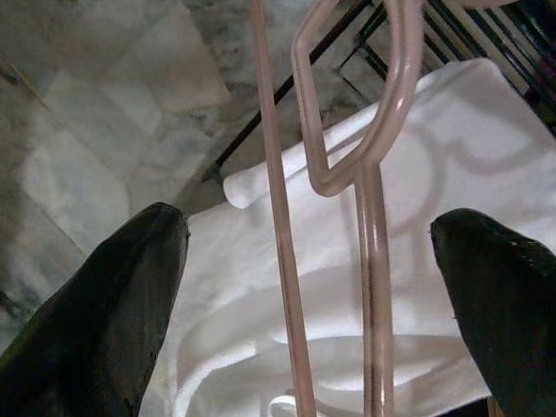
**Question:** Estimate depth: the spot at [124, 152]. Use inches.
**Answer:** 32.9 in

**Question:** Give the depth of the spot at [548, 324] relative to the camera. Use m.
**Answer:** 0.063 m

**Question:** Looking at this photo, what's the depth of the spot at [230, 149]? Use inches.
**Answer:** 37.2 in

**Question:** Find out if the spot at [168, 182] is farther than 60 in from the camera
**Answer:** no

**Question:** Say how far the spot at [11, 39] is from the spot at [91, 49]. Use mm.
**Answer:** 155 mm

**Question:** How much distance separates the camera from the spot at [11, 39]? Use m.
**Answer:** 0.821 m

